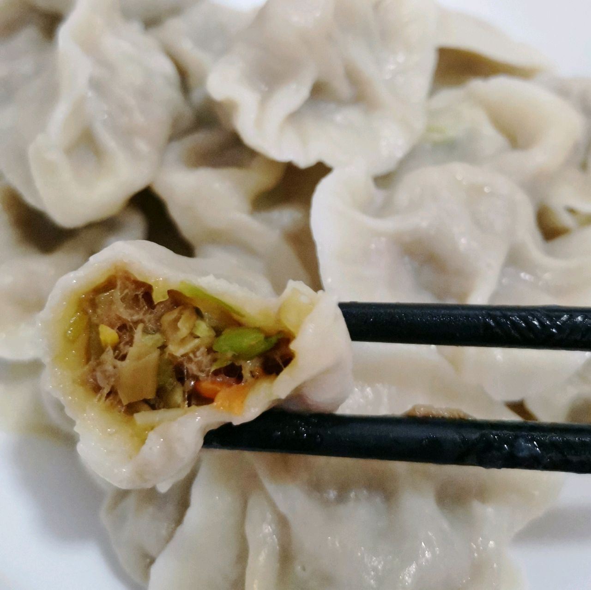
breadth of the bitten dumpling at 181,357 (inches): 1.6
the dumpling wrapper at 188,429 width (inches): 1.6
